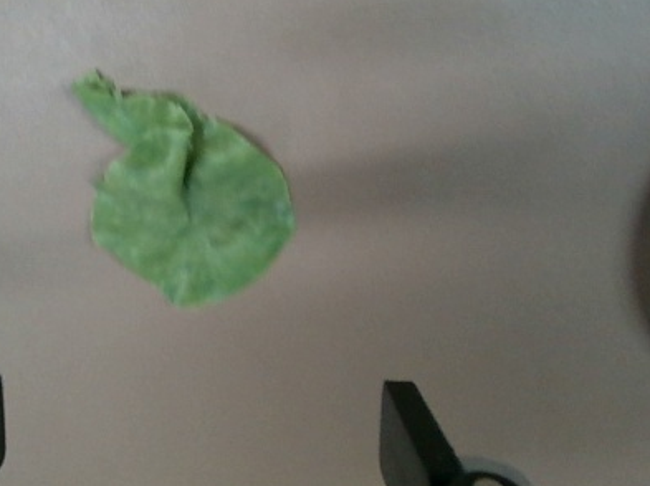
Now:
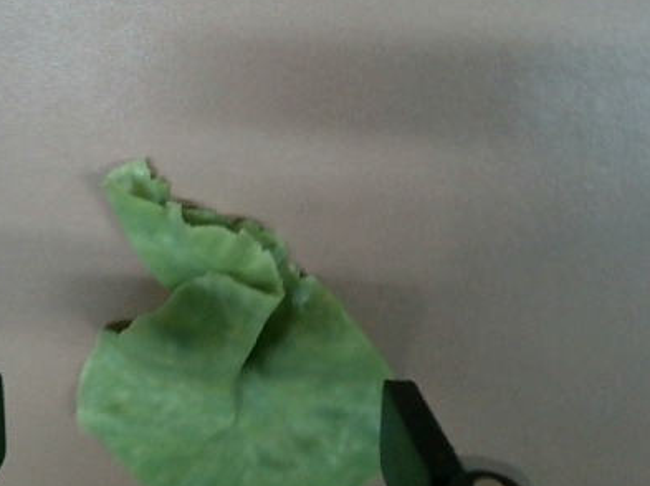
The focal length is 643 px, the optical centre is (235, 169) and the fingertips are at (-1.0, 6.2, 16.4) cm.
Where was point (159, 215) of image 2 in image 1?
[110, 100]
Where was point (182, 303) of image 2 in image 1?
[137, 152]
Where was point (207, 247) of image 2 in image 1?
[140, 110]
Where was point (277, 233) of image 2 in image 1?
[185, 95]
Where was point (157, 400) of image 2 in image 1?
[139, 218]
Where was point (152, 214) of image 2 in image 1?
[105, 100]
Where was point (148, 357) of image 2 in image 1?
[125, 192]
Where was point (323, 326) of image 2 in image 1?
[227, 146]
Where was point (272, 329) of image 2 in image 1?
[195, 155]
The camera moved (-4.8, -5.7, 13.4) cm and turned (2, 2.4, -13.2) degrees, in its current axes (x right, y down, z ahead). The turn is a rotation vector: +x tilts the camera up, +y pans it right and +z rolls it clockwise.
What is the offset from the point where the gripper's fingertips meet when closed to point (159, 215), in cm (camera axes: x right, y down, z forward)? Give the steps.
Match in image 1: (110, 100)
Lens distortion: small
Without the rotation = (110, 100) rotated by (-2, -2.4, 13.2) degrees = (99, 92)
Shift in y = 92 − 215 = -123 px
Pixels from centre = 92 − 169 = -77 px
Depth = (focal length × move down − pixels from centre × move ahead) / shift = (643 × (-5.7) − (-77) × 13.4) / (-123) = (-3665.1 − (-1031.8)) / (-123) = -2633.3 / (-123) = 21.4 cm
Right of the camera = (x − centre x) × depth / focal length = (159 − 235) × 21.4 / 643 = -2.5 cm
Down from the camera = (y − centre y) × depth / focal length = (215 − 169) × 21.4 / 643 = 1.5 cm
From the fingertips = (right, down, depth) − fingertips = (-2.5, 1.5, 21.4) − (-1.0, 6.2, 16.4) = (-1.5, -4.7, 5.0) cm
Between the fingers? no
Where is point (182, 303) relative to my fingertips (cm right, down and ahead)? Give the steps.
Match in image 1: (137, 152)
Lens distortion: small
Without the rotation = (137, 152) rotated by (-2, -2.4, 13.2) degrees = (114, 149)
Shift in y = 149 − 303 = -154 px
Pixels from centre = 149 − 169 = -20 px
Depth = (focal length × move down − pixels from centre × move ahead) / shift = (643 × (-5.7) − (-20) × 13.4) / (-154) = (-3665.1 − (-268)) / (-154) = -3397.1 / (-154) = 22.1 cm
Right of the camera = (x − centre x) × depth / focal length = (182 − 235) × 22.1 / 643 = -1.8 cm
Down from the camera = (y − centre y) × depth / focal length = (303 − 169) × 22.1 / 643 = 4.6 cm
From the fingertips = (right, down, depth) − fingertips = (-1.8, 4.6, 22.1) − (-1.0, 6.2, 16.4) = (-0.8, -1.6, 5.7) cm
Between the fingers? no
